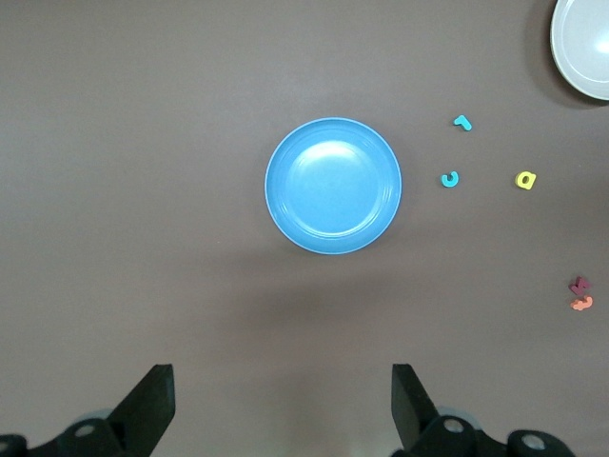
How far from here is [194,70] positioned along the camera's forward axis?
525 mm

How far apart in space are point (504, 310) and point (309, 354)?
1.062 feet

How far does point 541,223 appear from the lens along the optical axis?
1.853ft

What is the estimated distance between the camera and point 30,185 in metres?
0.556

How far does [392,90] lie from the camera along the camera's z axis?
52.9 centimetres

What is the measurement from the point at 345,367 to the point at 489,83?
48.8 cm

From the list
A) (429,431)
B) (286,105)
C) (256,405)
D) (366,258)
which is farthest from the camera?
(256,405)

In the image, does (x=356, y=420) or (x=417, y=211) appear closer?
(x=417, y=211)

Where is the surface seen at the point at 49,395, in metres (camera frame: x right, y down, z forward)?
(-0.440, 0.277, 0.622)

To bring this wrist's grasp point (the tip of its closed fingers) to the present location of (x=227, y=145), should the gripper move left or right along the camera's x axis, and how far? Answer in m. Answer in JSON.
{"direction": "left", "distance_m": 0.107}

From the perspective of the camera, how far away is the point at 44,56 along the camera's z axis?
0.522 m

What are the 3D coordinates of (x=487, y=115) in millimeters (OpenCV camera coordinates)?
(264, -171, 536)

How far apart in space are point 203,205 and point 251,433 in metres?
0.402

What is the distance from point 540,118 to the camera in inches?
21.11

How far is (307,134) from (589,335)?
559mm

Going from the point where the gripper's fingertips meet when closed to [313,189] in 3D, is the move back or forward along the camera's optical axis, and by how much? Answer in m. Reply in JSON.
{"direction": "forward", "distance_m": 0.385}

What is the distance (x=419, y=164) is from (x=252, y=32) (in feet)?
0.997

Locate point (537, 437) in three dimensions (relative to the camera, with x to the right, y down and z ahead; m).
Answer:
(0.060, 0.053, 0.095)

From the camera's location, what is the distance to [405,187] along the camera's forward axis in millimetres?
555

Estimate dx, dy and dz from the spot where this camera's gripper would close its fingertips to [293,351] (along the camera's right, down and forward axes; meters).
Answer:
(-0.012, 0.133, 0.441)

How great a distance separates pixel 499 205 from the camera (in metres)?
0.560

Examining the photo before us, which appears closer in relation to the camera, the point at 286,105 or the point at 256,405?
the point at 286,105

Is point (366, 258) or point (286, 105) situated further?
point (366, 258)

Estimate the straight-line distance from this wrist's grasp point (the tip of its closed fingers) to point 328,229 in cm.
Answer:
40.1

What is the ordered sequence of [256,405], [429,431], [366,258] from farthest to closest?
[256,405], [366,258], [429,431]

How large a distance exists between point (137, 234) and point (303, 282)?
26.8 centimetres

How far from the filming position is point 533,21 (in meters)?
0.512
